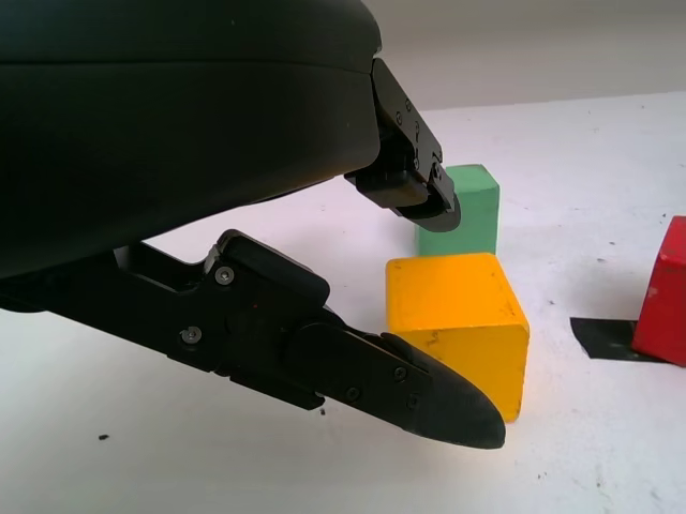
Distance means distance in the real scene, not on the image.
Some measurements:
distance point (623, 178) and point (322, 368)
344 millimetres.
Is point (288, 203) in excess of 170 millimetres from the lens? (yes/no)
Yes.
If I drew a straight line from point (217, 413) to point (373, 405), how long would it be?
103 millimetres.
How far does point (434, 47) lie from the point of view of this shot?
578 millimetres.
Tell me the distance from the viewpoint to point (163, 343).
77 millimetres.
Between point (217, 413) and point (322, 368), which is nearer the lens?
Point (322, 368).
Work out whether point (373, 405) or point (623, 178) is the more distant one.
Point (623, 178).
